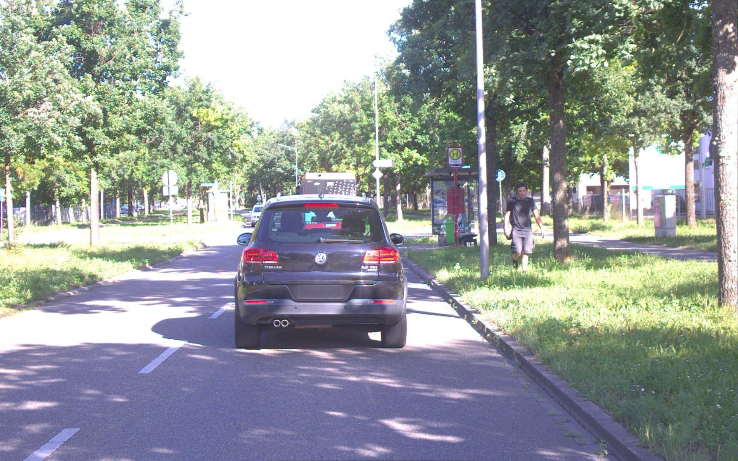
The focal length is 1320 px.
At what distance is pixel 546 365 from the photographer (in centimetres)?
1207

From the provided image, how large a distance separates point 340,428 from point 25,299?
14.2 m

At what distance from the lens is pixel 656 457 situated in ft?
24.9

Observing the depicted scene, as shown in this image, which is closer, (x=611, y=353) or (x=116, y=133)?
(x=611, y=353)

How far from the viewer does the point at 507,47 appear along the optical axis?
26051 millimetres

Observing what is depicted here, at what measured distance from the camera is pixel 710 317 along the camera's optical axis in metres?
14.1

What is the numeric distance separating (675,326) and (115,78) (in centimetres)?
3315

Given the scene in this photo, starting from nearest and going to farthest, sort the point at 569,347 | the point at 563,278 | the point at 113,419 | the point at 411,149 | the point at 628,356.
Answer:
the point at 113,419
the point at 628,356
the point at 569,347
the point at 563,278
the point at 411,149

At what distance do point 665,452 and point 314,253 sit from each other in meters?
5.97

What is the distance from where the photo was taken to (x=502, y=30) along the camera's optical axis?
86.5 ft

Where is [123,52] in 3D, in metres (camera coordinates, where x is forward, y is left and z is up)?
(43.11, 7.96, 5.65)

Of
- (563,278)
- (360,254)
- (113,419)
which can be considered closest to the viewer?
(113,419)

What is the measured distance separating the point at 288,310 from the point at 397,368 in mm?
1236

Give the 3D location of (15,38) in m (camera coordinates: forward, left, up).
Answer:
(32.85, 8.76, 4.65)

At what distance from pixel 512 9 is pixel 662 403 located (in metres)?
17.8

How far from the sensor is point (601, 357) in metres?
11.1

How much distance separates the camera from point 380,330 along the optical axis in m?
13.7

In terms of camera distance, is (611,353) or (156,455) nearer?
(156,455)

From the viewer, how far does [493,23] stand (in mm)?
27482

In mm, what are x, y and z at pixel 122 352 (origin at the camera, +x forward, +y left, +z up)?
(14215, 2630, -1359)

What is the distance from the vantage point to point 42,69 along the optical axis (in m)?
34.5

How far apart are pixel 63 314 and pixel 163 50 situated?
26004 millimetres

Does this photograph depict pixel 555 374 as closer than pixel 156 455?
No
